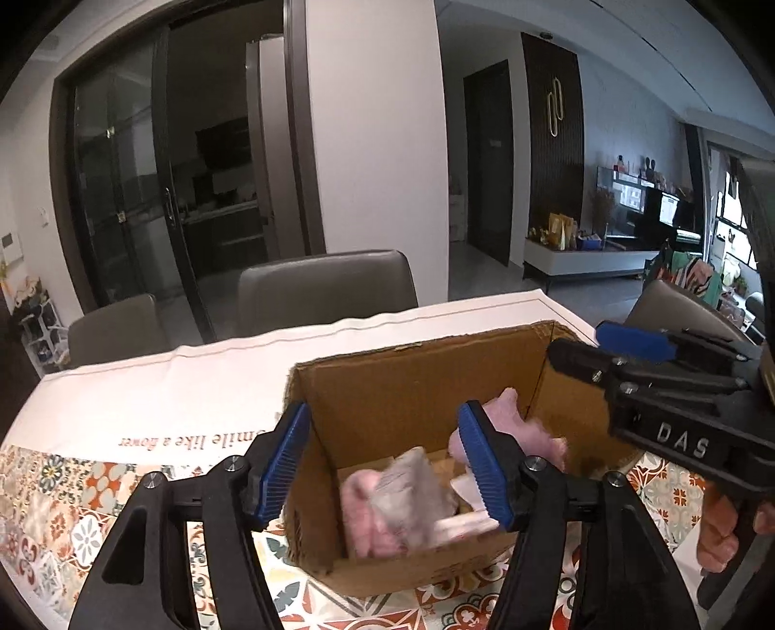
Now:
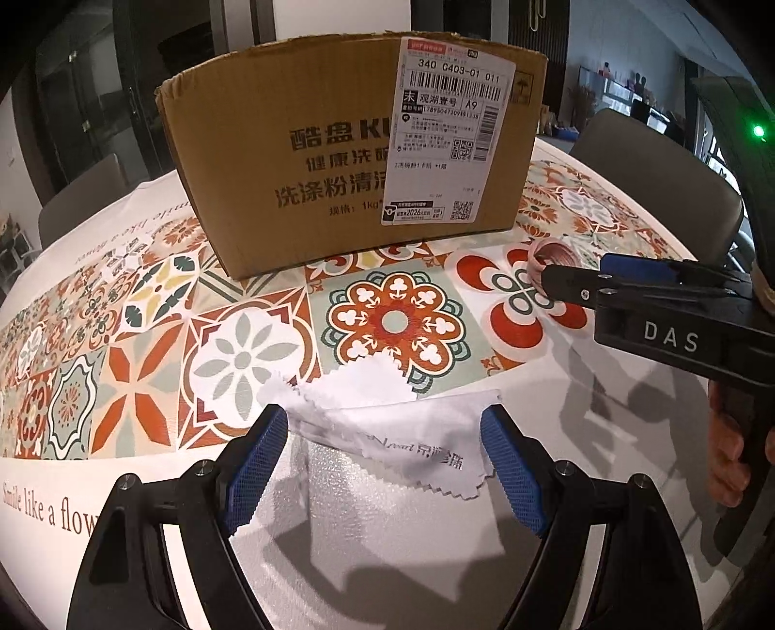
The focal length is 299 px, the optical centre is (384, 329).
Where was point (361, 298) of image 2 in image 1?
[465, 619]
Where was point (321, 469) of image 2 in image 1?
out of view
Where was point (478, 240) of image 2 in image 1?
hidden
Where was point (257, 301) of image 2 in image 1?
[379, 619]
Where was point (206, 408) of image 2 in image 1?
out of view
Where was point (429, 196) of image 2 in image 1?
hidden
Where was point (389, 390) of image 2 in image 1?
out of view
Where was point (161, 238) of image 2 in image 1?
hidden
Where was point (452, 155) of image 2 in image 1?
hidden
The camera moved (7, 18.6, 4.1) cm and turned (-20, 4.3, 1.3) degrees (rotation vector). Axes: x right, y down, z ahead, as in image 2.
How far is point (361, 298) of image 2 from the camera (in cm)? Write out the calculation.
In image 1: (465, 619)
Lens distortion: too large to triangulate
Estimated depth ~ 18.0 cm
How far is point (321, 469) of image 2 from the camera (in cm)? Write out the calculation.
In image 1: out of view, so can't triangulate
Estimated depth ~ 11.8 cm
